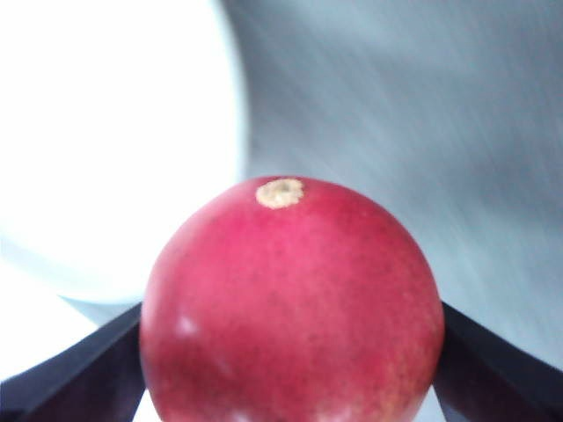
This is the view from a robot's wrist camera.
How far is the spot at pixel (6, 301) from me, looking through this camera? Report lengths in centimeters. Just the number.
27.4
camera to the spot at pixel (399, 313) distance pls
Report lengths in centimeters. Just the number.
8.0
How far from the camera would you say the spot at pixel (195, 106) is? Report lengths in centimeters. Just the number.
18.6
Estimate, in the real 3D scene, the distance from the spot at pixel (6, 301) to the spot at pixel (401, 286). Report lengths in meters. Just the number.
0.294
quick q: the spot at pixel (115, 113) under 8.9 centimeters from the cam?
No.
